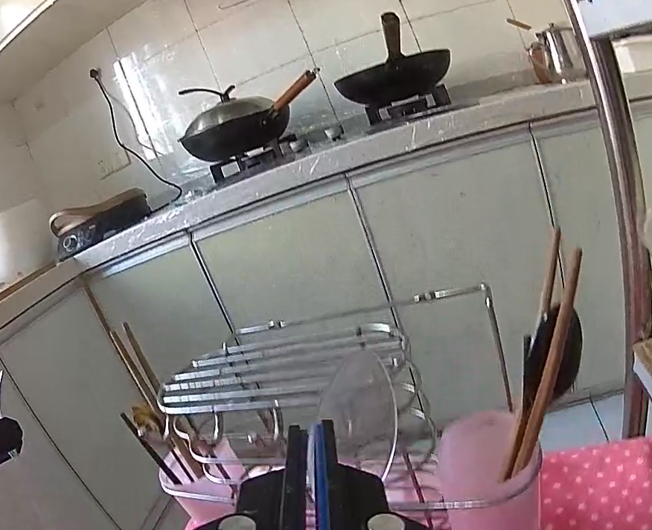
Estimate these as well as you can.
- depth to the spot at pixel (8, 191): 1527 mm
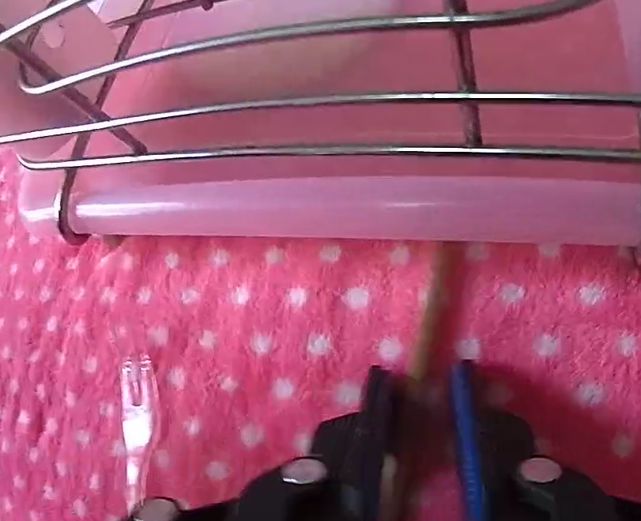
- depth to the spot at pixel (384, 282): 139 mm
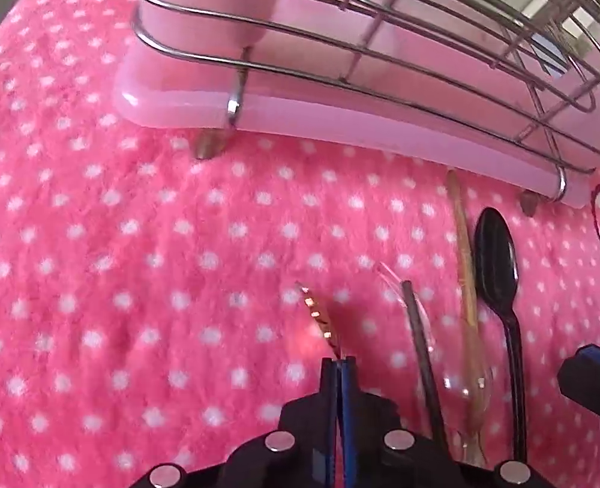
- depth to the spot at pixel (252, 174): 152 mm
